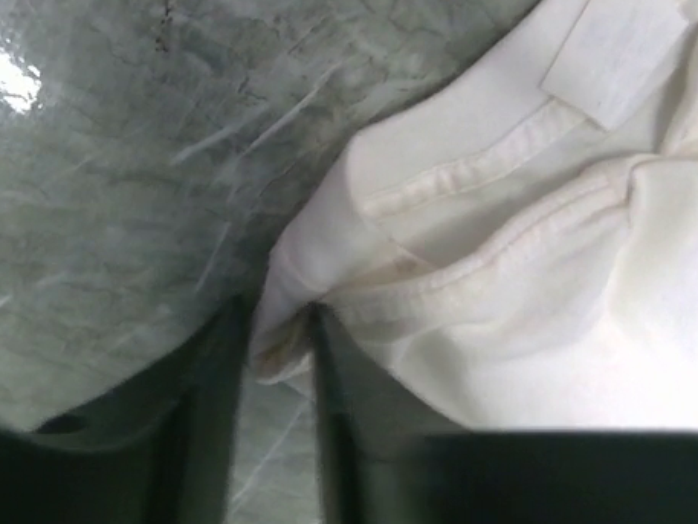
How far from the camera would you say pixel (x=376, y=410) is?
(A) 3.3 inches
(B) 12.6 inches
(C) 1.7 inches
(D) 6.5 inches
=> (A)
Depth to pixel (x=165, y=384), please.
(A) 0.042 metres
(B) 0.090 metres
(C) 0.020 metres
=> (B)
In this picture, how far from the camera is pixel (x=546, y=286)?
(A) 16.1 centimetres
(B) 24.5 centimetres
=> (A)
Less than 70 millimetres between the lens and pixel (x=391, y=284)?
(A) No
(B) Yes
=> (A)
